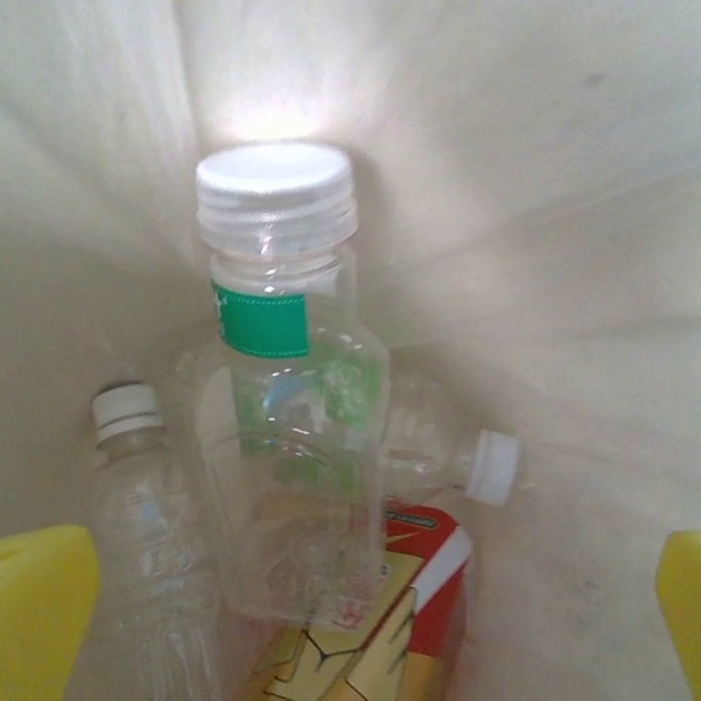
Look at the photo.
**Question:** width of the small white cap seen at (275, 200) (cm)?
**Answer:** I'd say 4.0cm.

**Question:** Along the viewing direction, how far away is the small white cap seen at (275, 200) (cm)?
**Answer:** Looks like 14.4cm.

